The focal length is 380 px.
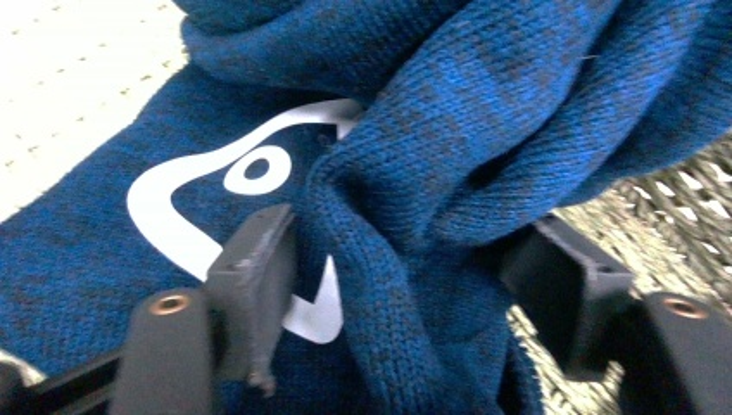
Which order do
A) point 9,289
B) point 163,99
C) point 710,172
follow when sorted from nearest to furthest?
point 9,289 < point 710,172 < point 163,99

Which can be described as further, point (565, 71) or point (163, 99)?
point (163, 99)

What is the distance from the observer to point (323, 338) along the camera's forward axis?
0.093 meters

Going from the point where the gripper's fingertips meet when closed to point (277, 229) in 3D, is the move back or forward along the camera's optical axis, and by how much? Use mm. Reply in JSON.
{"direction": "back", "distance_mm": 28}

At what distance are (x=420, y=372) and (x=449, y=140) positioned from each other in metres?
0.046

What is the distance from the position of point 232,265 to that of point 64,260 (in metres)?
0.062

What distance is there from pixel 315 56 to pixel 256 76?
0.028 metres

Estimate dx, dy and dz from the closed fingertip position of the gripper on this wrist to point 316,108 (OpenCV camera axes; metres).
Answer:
(-0.027, -0.043, 0.022)

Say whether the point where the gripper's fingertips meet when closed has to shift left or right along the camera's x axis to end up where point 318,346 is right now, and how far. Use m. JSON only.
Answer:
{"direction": "left", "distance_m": 0.021}

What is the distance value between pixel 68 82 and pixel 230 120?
8.1cm

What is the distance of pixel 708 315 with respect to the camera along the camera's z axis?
0.060m

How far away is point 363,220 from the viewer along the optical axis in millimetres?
75

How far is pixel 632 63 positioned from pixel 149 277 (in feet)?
0.403

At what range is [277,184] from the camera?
114 millimetres

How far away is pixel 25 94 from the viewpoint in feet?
0.512

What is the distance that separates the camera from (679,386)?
0.049 metres

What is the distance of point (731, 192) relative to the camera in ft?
0.376

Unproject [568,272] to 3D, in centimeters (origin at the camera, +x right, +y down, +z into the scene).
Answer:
(3.9, 1.2, 7.2)

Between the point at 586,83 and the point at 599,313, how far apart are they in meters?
0.047

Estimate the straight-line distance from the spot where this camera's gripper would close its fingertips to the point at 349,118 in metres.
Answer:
0.039

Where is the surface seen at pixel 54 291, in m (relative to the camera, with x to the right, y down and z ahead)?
(-0.079, 0.021, 0.094)

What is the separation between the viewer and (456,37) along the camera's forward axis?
0.075 metres

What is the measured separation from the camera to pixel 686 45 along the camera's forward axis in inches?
2.89

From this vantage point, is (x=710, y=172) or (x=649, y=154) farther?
(x=710, y=172)

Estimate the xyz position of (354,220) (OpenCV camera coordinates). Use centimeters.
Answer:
(-0.2, 0.2, 7.4)

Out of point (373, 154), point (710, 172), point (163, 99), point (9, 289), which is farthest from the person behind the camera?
point (163, 99)
